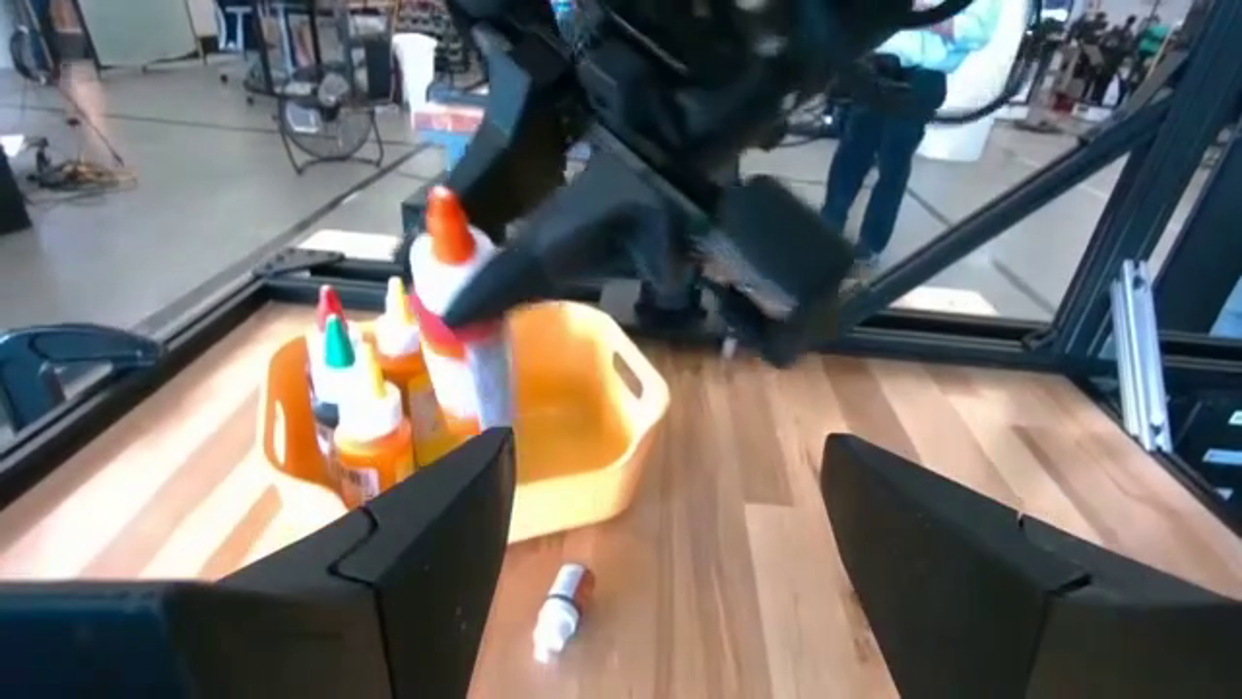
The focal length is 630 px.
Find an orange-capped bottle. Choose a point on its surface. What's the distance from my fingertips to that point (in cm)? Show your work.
Where the fingertips would meet: pixel (683, 464), depth ≈ 11.0 cm
Orange-capped bottle: pixel (373, 437), depth ≈ 28.5 cm
Ahead = object depth - fingertip depth = 28.5 - 11.0 = 17.5 cm
Right of the fingertips ≈ -12.4 cm
Down from the fingertips ≈ 1.9 cm
Straight-line distance = sqrt(ahead^2 + right^2 + down^2) = sqrt(17.5^2 + (-12.4)^2 + 1.9^2) = 21.5 cm
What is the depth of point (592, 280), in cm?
21.9
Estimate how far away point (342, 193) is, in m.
3.43
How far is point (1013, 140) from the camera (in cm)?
498.1
